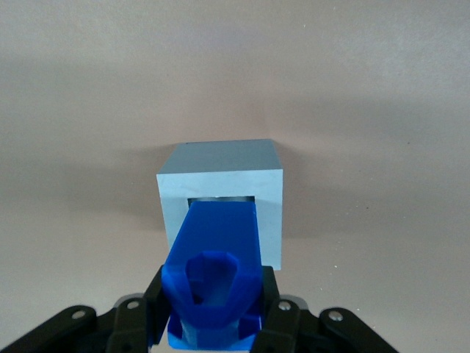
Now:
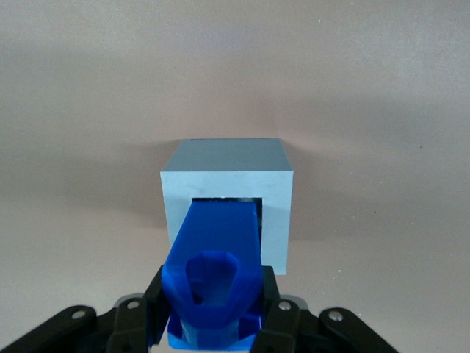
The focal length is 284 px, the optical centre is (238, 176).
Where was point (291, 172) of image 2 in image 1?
[283, 171]
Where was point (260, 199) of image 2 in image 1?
[253, 198]
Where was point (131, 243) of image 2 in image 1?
[132, 245]
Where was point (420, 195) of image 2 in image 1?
[410, 189]
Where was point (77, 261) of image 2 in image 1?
[80, 265]
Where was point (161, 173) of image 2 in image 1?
[158, 175]
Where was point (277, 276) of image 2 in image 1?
[276, 274]
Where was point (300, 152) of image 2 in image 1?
[292, 152]
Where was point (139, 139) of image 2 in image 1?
[137, 144]
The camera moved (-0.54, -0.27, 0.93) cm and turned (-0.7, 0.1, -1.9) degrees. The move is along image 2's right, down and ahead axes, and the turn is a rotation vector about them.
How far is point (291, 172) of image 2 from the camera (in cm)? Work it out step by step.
In image 1: (283, 171)
Lens distortion: small
Without the rotation = (283, 171) rotated by (0.7, -0.1, 1.9) degrees = (283, 169)
Disparity in x = 283 - 291 = -8 px, too small to triangulate
Depth by eye ≈ 18.8 cm
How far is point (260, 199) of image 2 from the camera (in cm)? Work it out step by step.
In image 1: (253, 198)
Lens distortion: small
Without the rotation = (253, 198) rotated by (0.7, -0.1, 1.9) degrees = (252, 195)
Disparity in x = 252 - 260 = -8 px, too small to triangulate
Depth by eye ≈ 20.0 cm
